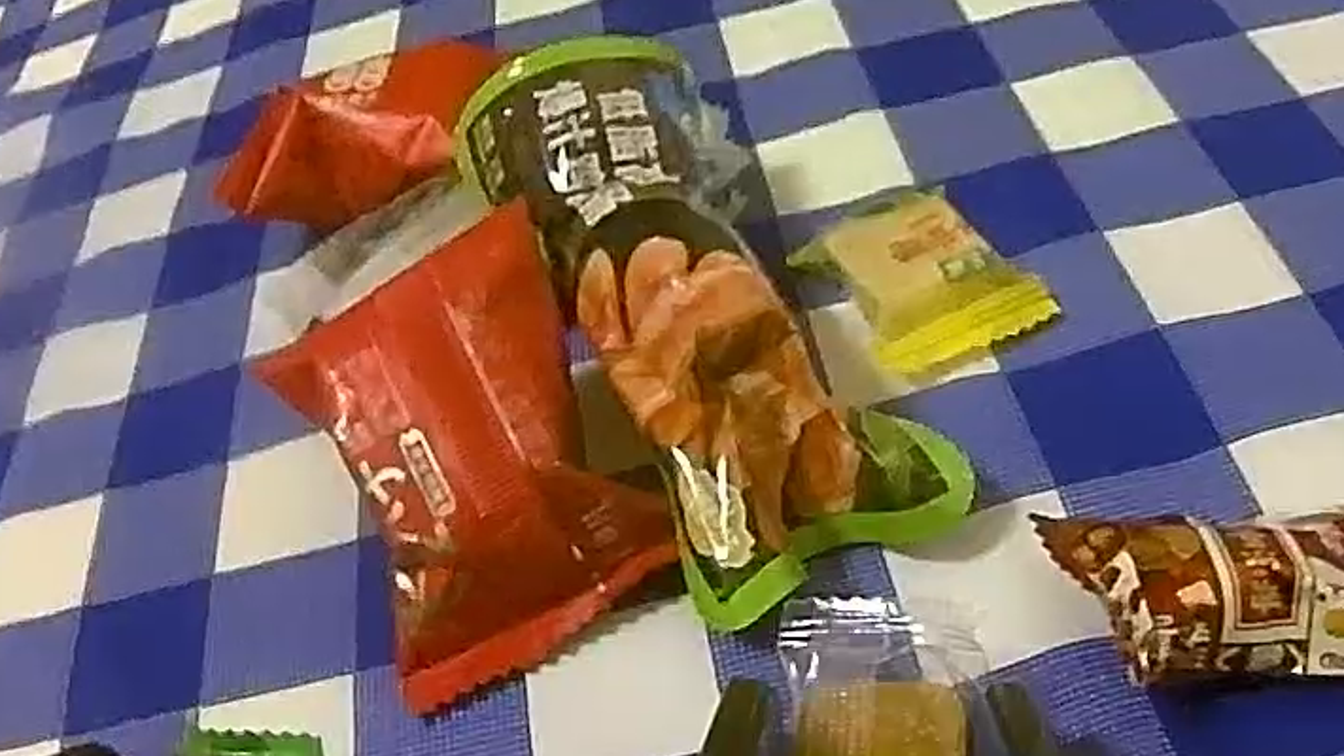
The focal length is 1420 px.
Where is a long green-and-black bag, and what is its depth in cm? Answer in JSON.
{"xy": [690, 337], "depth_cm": 20.2}
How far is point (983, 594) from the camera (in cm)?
19.9
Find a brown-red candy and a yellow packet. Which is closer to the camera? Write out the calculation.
Brown-red candy: pixel (1257, 592), depth ~ 17.5 cm
Yellow packet: pixel (927, 280), depth ~ 23.5 cm
Depths: 17.5 < 23.5
Closer: brown-red candy
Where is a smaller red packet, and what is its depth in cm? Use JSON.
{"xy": [350, 148], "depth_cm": 27.5}
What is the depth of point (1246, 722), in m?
0.178
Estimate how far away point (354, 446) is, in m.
0.196
